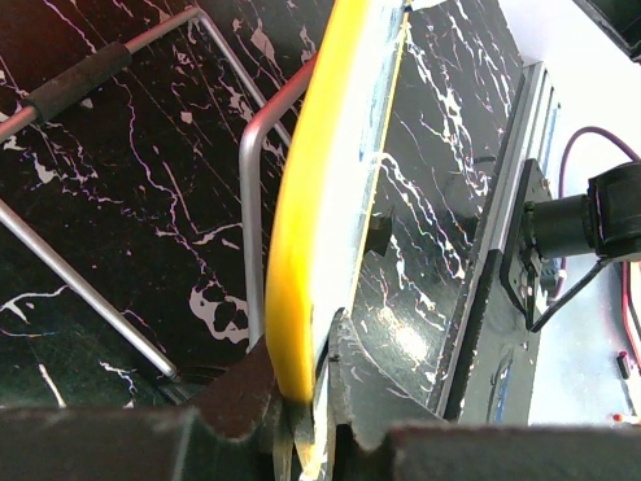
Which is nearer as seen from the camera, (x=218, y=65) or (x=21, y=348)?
(x=21, y=348)

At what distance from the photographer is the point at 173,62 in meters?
0.245

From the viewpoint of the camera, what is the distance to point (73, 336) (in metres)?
0.187

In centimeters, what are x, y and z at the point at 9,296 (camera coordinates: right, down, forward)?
(-10.9, 2.0, 17.3)

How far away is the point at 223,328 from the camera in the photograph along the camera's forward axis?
0.240 m

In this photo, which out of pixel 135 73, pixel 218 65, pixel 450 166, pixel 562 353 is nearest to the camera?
pixel 135 73

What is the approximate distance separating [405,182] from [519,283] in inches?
7.67

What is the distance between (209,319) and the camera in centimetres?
23.5

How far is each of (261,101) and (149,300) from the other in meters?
0.132

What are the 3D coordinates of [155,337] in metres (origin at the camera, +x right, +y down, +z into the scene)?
(-0.070, 0.041, 0.212)

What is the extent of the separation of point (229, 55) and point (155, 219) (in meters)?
0.106

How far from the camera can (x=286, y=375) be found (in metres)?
0.091

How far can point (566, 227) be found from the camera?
1.699ft

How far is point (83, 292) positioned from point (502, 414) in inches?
15.07

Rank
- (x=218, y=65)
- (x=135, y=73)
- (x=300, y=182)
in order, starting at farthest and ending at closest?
(x=218, y=65) → (x=135, y=73) → (x=300, y=182)

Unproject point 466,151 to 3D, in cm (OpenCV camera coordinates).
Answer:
(13.9, -8.5, 48.7)

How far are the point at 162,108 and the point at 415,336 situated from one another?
0.767 feet

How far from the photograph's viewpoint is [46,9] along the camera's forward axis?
0.665 feet

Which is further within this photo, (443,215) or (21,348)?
(443,215)

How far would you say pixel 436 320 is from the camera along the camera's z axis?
0.392m

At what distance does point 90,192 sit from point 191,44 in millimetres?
99

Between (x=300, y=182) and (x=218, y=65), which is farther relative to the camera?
(x=218, y=65)

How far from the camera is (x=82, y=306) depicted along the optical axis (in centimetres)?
19.2
